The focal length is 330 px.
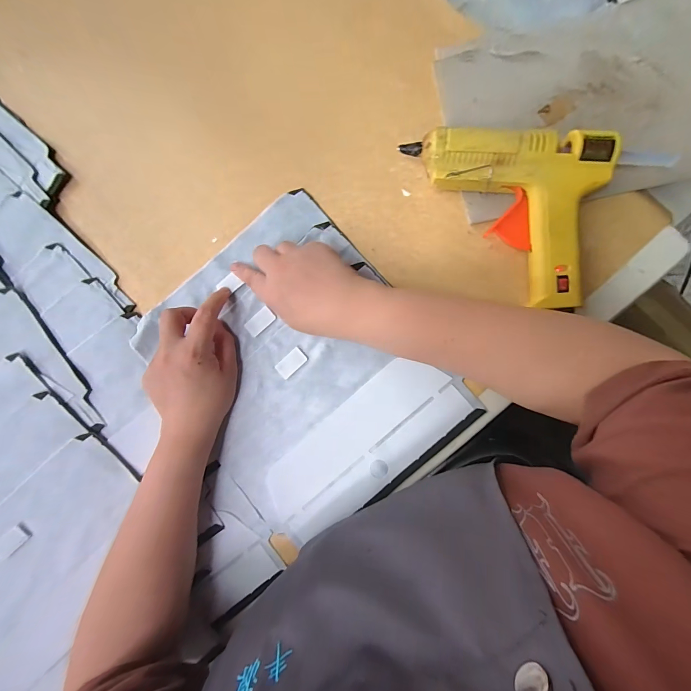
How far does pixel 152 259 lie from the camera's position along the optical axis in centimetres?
37.6

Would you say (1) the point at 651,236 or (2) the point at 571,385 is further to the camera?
(1) the point at 651,236

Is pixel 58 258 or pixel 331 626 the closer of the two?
pixel 331 626

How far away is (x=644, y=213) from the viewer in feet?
1.02

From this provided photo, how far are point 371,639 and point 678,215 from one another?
51.3 cm

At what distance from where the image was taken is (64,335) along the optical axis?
1.202 feet

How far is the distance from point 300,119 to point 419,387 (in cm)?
31.6

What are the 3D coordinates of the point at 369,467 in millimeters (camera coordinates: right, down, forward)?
(24, 123, 333)

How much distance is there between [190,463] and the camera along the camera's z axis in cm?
31.3

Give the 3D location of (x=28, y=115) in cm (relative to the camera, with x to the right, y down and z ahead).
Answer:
(-39.7, -28.7, 41.0)

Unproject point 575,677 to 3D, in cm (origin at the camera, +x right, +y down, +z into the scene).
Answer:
(8.7, 12.6, 12.6)

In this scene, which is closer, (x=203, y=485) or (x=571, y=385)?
(x=571, y=385)

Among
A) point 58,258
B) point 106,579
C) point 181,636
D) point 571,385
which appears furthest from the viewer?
point 58,258

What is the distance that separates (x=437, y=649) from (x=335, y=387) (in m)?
0.21

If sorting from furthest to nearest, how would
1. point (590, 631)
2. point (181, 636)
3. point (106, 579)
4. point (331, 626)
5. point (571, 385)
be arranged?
1. point (181, 636)
2. point (106, 579)
3. point (571, 385)
4. point (331, 626)
5. point (590, 631)

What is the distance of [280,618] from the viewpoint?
8.88 inches

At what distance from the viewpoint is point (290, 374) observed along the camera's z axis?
0.34 m

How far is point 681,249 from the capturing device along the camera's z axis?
30.7 centimetres

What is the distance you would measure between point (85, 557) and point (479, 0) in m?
0.76

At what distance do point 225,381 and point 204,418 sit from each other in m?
0.04

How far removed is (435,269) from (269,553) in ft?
1.12

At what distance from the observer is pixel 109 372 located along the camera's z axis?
36.4 cm

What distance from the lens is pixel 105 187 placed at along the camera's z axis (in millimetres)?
387
